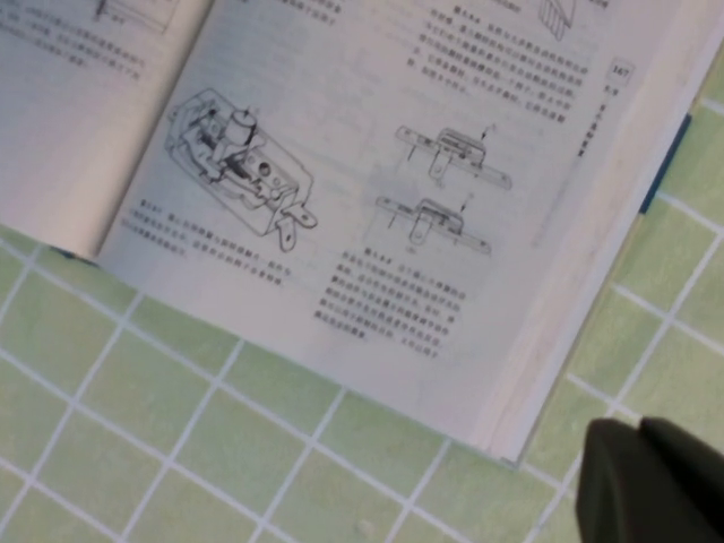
Distance of point (67, 308) from the lens? In mm, please.
302 mm
Tell me the distance from the viewpoint to point (453, 87). In mm, please.
274 mm
what is distance between point (179, 396) and point (596, 361)
In mm, please.
177 mm
Find the distance between point (453, 87) and point (604, 436). In mm, please.
195 mm
How far is point (372, 128) located from point (679, 444)? In mm, please.
195 mm
How far does point (604, 436) lie from the point of view of this shot? In mm, please.
108 mm
